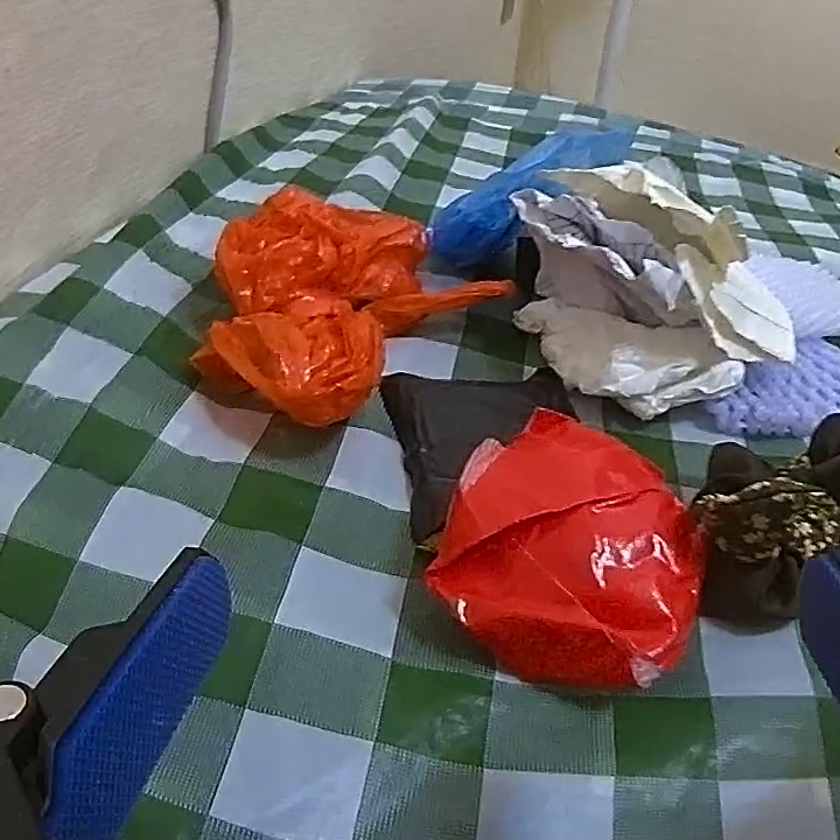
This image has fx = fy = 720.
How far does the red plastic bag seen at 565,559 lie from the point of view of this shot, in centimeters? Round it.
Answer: Around 18cm.
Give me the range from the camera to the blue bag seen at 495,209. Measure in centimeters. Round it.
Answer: 32cm or so.
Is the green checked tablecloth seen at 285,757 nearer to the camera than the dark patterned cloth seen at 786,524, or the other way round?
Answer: The green checked tablecloth is closer to the camera.
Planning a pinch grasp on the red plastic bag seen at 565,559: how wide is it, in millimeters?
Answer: That'd be about 72mm.
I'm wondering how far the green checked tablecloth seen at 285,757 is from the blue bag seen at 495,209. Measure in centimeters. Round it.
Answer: Around 24cm, point to point.
